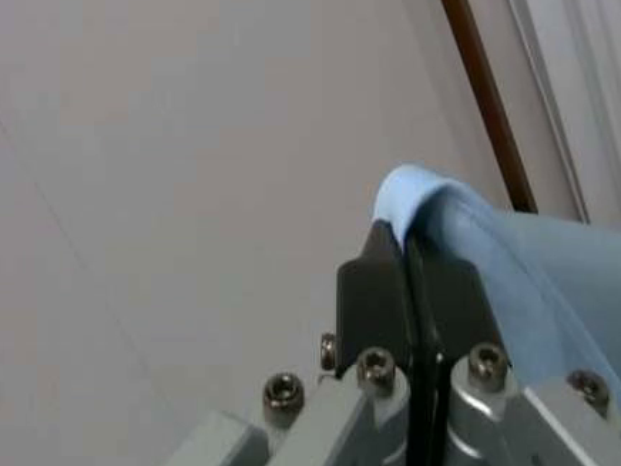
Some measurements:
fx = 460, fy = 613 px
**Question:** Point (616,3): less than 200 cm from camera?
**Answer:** yes

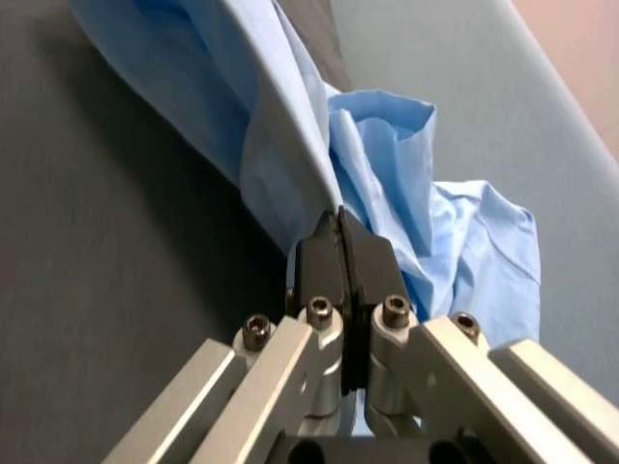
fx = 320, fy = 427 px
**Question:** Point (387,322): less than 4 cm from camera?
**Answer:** no

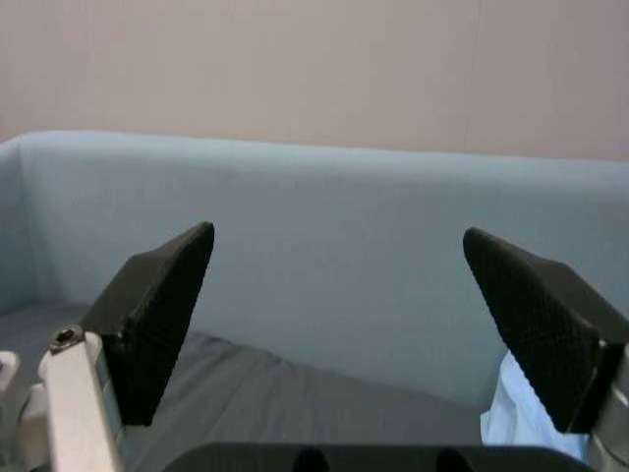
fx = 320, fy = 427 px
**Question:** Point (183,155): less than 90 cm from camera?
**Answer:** yes

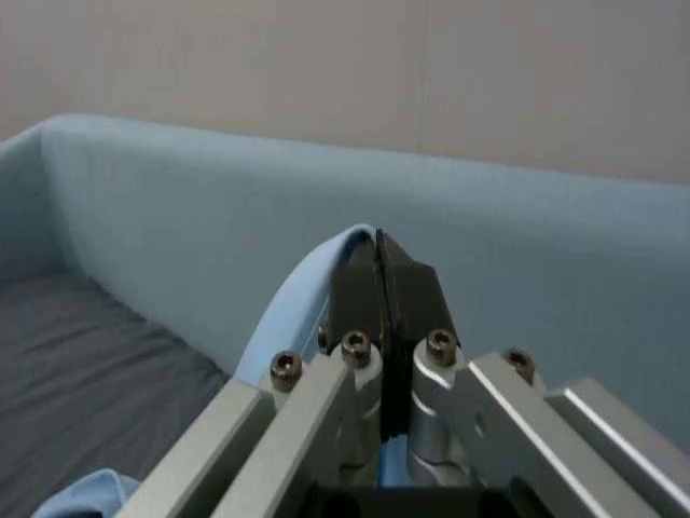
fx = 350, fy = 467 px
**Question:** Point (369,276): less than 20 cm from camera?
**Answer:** yes

